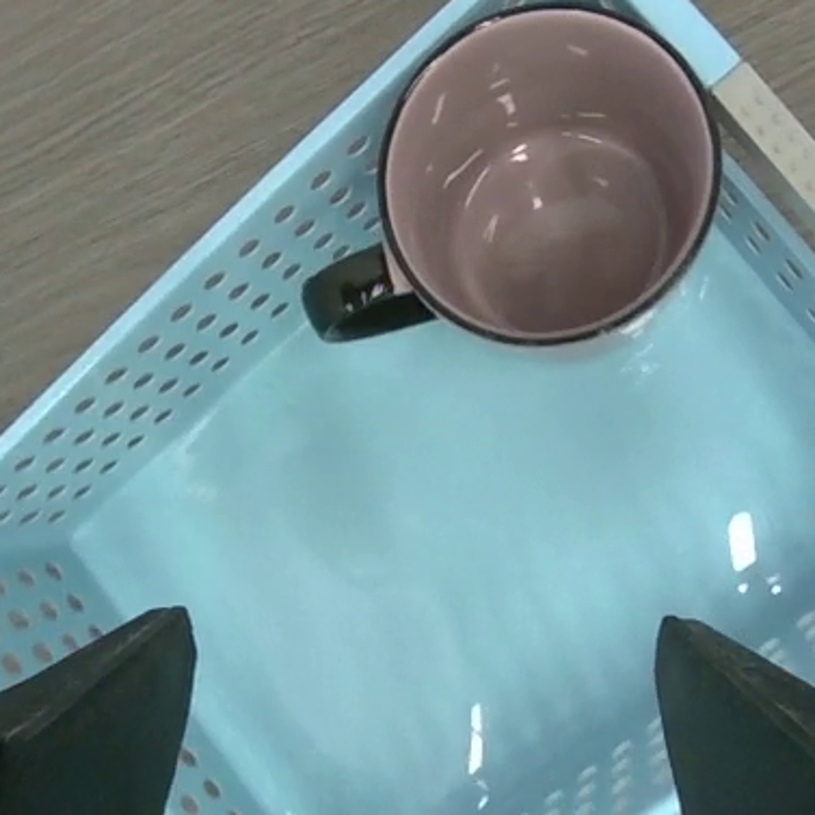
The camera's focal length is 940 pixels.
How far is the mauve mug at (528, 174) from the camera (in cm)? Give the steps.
Real size: about 8.8 cm
Endpoints: (379, 171), (716, 178)
Size in pixels = sqrt((716 - 379)^2 + (178 - 171)^2) = 337 px
Distance = focal length * real size / size in pixels = 940 * 8.8 / 337 = 24.5 cm
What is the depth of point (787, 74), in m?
0.308
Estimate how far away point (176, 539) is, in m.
0.369
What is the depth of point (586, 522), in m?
0.331
